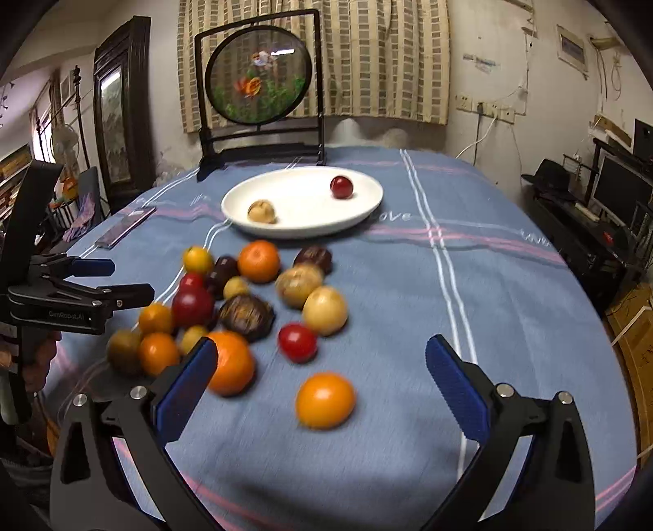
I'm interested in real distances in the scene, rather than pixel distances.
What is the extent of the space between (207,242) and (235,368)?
23.6 cm

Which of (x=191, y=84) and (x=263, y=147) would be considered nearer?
(x=263, y=147)

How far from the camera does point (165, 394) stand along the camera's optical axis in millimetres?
62

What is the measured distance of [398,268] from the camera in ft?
0.870

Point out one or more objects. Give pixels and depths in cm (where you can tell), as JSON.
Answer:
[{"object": "purple phone", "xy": [124, 227], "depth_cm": 39.1}, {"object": "white oval plate", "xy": [359, 213]}, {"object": "black-framed round screen", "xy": [258, 77], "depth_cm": 49.7}, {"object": "tan fruit", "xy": [261, 211], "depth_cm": 32.8}, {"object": "lone orange fruit", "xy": [325, 400], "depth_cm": 12.9}, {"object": "red fruit", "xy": [340, 186], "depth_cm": 39.3}]

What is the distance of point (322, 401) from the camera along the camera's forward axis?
0.425ft

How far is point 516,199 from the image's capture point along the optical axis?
1.058 metres

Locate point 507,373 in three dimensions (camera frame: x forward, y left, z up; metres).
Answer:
(0.147, -0.147, -0.086)

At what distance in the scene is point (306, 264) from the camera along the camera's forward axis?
0.847ft

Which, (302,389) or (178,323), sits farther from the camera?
(178,323)

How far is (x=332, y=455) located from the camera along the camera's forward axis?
0.122 m

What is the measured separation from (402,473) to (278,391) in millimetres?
102

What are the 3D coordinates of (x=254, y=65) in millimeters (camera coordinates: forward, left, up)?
(473, 178, 516)

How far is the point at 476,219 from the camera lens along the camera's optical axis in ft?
1.104

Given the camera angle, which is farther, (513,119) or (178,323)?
(513,119)

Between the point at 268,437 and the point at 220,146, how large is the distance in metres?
1.513

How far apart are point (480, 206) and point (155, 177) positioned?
182.1cm

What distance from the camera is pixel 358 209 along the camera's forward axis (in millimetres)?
372
